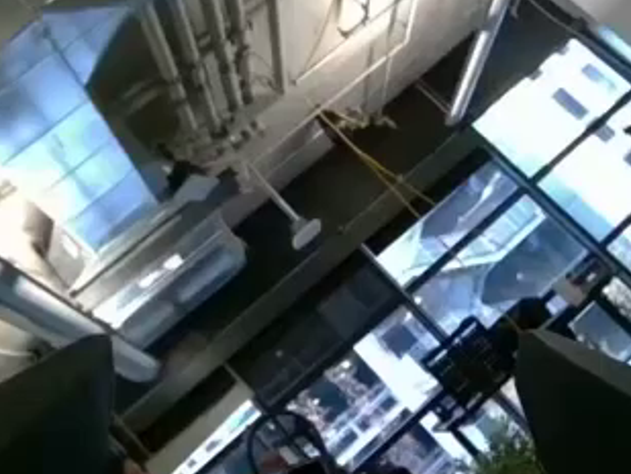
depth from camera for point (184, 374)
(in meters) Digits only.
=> 3.60
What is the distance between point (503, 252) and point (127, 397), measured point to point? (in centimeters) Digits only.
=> 221
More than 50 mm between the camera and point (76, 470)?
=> yep
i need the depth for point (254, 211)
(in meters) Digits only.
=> 3.89
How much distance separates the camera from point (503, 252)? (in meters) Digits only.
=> 3.76
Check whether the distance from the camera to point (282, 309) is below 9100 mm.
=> yep
